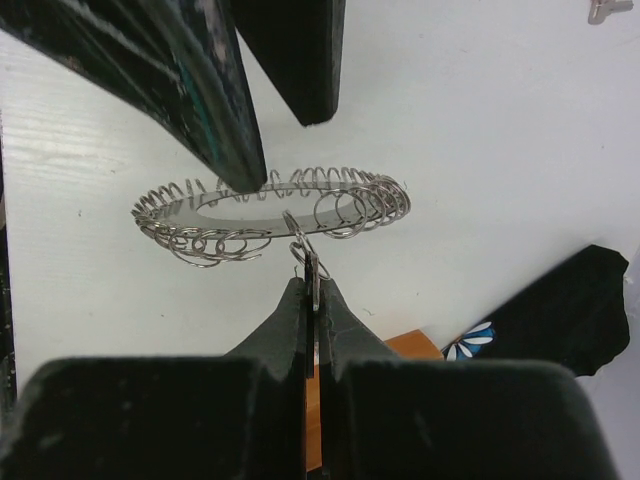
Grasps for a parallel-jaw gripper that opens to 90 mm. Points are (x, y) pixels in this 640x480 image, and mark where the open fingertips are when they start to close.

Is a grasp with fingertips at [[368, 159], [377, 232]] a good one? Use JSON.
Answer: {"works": true}

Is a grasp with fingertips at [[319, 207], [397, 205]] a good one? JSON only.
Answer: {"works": false, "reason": "finger_hits_object"}

